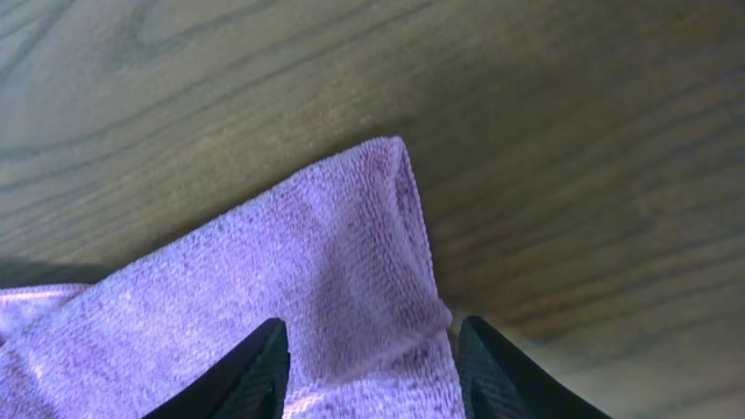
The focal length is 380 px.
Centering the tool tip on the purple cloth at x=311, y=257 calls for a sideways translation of 0.019 m left.
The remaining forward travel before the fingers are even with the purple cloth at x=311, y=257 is 0.034 m.
